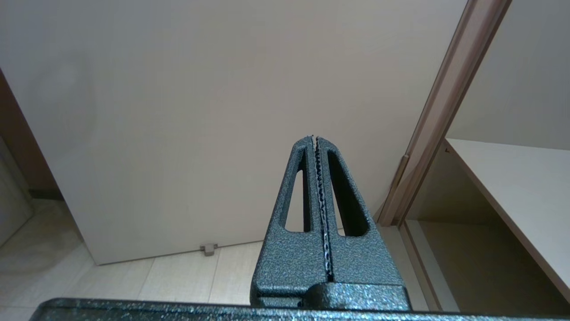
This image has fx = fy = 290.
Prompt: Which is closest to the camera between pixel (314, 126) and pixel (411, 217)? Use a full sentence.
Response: Between pixel (411, 217) and pixel (314, 126), the nearer to the camera turns out to be pixel (314, 126).

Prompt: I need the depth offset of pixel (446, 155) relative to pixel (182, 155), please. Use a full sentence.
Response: Pixel (446, 155) sits deeper in the scene than pixel (182, 155), by 13.5 cm.

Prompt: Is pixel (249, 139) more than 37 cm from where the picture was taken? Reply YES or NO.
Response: YES

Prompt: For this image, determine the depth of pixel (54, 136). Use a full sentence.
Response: The camera is separated from pixel (54, 136) by 55.0 cm.

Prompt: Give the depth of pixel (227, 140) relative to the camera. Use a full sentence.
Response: From where the picture was taken, pixel (227, 140) is about 66.4 cm away.

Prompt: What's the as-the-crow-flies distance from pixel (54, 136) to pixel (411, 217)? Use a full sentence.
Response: Pixel (54, 136) and pixel (411, 217) are 101.0 cm apart.

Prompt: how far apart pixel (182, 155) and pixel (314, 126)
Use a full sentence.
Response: The direct distance between pixel (182, 155) and pixel (314, 126) works out to 31.9 cm.

